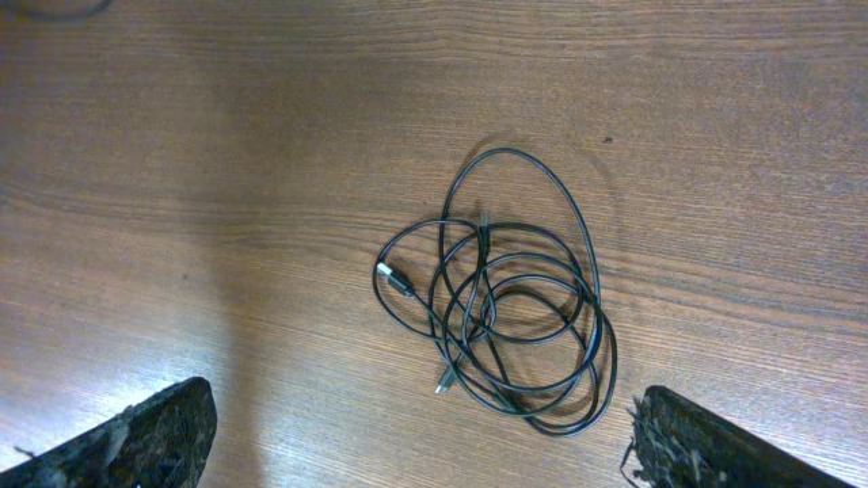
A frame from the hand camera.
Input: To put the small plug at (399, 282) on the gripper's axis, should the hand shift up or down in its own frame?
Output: down
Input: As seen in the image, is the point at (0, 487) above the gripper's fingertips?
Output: no
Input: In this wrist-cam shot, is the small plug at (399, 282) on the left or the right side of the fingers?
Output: left
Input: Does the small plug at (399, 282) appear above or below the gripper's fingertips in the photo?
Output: above
